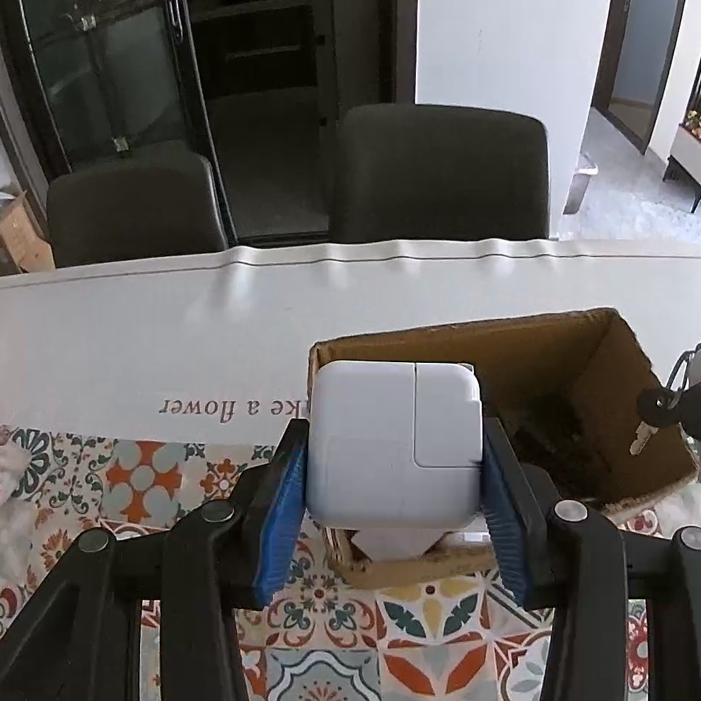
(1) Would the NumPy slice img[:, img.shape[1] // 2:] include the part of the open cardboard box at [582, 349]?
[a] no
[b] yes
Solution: [b]
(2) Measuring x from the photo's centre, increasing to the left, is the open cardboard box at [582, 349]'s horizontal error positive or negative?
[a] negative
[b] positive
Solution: [a]
